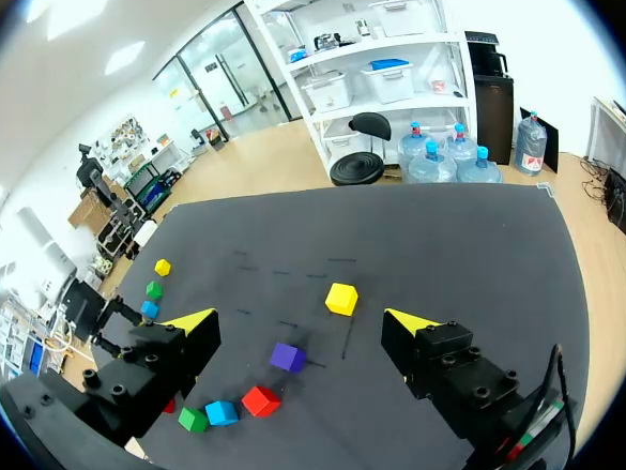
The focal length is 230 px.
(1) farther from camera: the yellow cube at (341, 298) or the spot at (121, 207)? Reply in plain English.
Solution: Farther: the spot at (121, 207)
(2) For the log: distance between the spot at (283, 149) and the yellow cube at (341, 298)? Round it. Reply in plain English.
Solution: About 2.9 metres, straight-line.
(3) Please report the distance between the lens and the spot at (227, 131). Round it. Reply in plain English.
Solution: I'd estimate 4.0 metres.
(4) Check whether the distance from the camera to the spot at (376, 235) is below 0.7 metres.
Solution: Yes
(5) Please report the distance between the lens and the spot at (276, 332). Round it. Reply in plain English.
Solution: It's 0.3 metres away.
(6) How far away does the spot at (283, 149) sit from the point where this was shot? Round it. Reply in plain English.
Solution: The spot at (283, 149) sits about 2.8 metres away.
